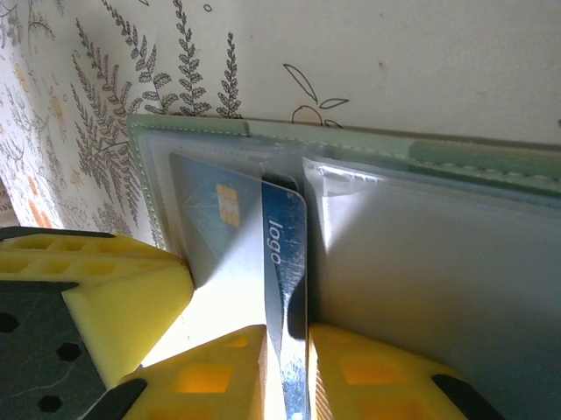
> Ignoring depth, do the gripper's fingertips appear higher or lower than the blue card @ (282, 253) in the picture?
Lower.
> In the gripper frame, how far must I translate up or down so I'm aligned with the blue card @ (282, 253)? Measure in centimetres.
2.2 centimetres up.
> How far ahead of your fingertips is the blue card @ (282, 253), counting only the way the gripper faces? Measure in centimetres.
0.9 centimetres.
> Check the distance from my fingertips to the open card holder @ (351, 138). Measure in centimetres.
5.7 centimetres.
